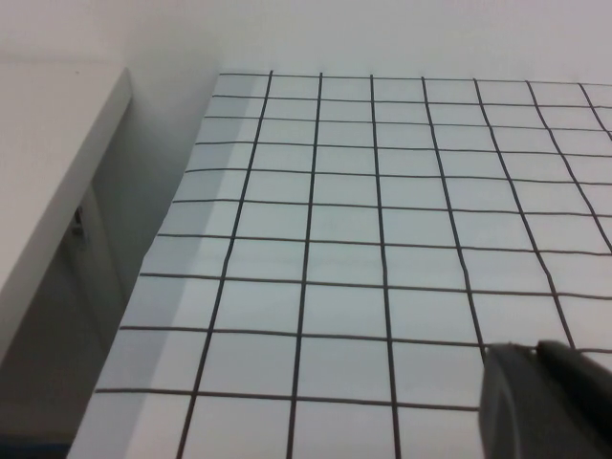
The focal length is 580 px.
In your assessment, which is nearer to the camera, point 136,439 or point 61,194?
point 136,439

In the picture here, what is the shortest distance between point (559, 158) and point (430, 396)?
0.289 m

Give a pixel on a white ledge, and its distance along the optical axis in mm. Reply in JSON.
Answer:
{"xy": [58, 143], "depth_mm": 481}

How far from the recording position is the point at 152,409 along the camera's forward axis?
30.1cm

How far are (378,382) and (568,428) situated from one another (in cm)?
24.2

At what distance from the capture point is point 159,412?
0.301 metres

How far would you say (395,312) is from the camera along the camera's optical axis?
35.9 cm

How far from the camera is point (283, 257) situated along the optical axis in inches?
15.61

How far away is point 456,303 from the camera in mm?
365

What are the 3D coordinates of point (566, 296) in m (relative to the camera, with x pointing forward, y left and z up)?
(0.371, -0.168, -0.038)

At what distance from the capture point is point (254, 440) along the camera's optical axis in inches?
11.50

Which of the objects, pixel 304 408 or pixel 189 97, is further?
pixel 189 97

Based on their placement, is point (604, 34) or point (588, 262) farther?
point (604, 34)

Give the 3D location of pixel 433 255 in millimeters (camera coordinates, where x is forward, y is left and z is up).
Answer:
(400, -91, -13)

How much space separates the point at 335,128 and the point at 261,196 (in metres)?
0.124

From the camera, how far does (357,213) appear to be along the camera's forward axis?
17.12 inches

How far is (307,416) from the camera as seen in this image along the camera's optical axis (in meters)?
0.300

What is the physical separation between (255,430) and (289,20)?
407 mm
